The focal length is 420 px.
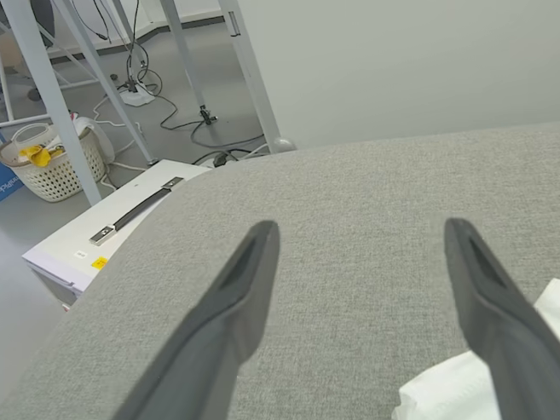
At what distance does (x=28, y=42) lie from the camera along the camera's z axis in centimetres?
86.8

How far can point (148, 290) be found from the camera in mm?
305

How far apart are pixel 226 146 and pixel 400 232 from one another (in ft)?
3.386

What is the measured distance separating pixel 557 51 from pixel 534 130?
0.730 ft

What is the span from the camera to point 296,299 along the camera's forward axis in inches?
9.69

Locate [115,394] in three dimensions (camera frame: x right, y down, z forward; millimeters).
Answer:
(-89, 101, 240)

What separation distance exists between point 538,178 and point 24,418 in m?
0.353

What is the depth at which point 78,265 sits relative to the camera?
0.675m

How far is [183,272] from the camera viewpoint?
30.7cm

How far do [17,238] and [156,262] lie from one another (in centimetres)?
100.7

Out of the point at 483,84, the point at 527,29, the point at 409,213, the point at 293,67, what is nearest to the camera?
the point at 409,213

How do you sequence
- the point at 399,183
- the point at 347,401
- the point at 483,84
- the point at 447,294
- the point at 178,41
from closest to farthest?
the point at 347,401 < the point at 447,294 < the point at 399,183 < the point at 483,84 < the point at 178,41

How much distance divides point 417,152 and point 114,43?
2.532 m

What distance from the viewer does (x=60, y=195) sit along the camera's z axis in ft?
3.979

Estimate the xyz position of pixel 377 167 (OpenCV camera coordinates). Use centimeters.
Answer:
(8.1, -3.6, 33.8)

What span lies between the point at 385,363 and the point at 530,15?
0.471m

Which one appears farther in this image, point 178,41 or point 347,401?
point 178,41

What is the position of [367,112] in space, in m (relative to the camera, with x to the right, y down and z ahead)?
(0.131, -0.146, 0.606)

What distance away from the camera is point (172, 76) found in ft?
6.491

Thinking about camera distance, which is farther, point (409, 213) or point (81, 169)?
point (81, 169)

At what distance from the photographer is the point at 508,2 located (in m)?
0.451

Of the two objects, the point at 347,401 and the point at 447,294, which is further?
the point at 447,294

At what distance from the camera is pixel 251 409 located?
0.202 metres
